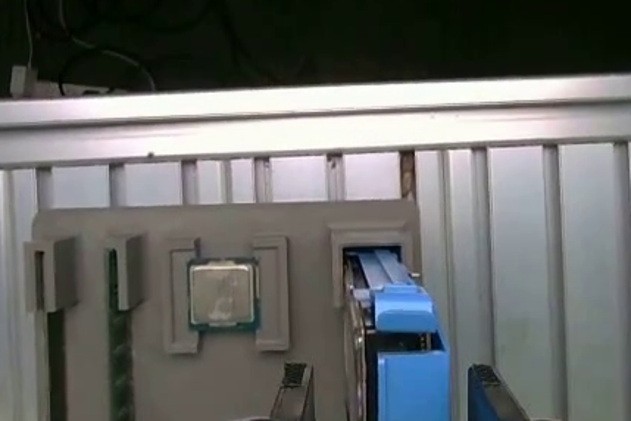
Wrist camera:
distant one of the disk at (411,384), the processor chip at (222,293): the processor chip
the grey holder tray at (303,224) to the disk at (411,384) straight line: 15.6 cm
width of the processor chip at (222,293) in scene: 3.6 cm
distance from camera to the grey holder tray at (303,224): 30.7 cm
